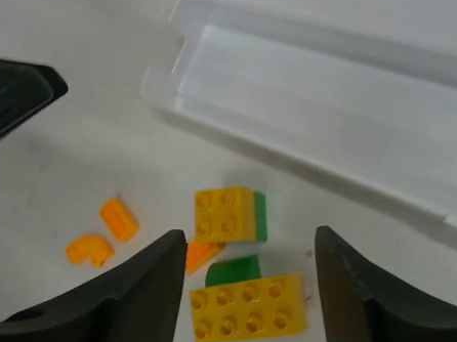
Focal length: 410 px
**Lateral shift needed to align the end effector with the green brick near <240, 268> (cm)? A rough figure will do. Use a full sentence.**
To be in line with the green brick near <240, 268>, the fingertips should slide 1 cm to the left.

**What distance lies between the yellow studded plastic brick near <263, 308> and the tips of the gripper (cm)? A rough figure will do. Use a full sentence.**
The straight-line distance between the gripper tips and the yellow studded plastic brick near <263, 308> is 8 cm.

